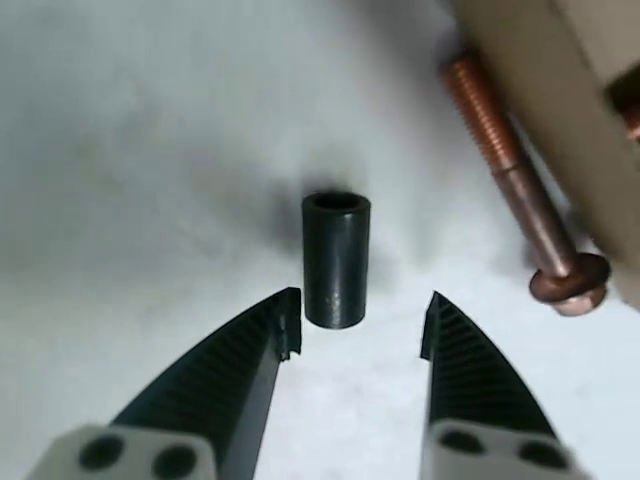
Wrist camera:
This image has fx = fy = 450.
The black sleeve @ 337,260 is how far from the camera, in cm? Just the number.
11.5
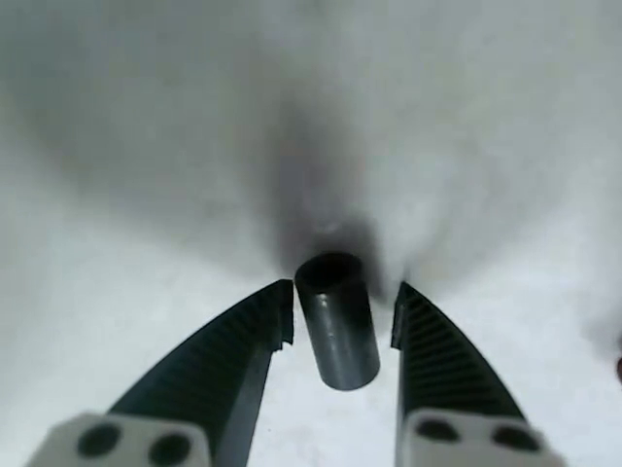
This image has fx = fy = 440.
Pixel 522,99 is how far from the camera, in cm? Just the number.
8.7
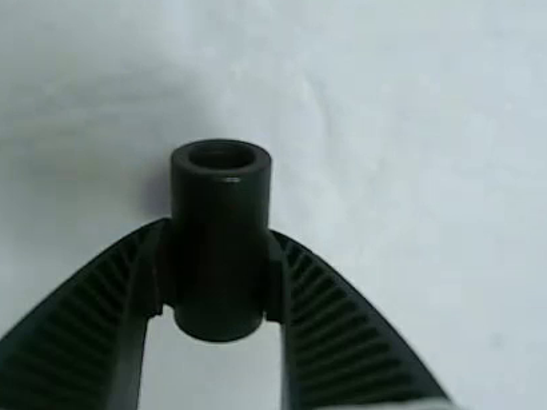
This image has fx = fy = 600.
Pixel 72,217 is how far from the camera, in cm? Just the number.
14.0
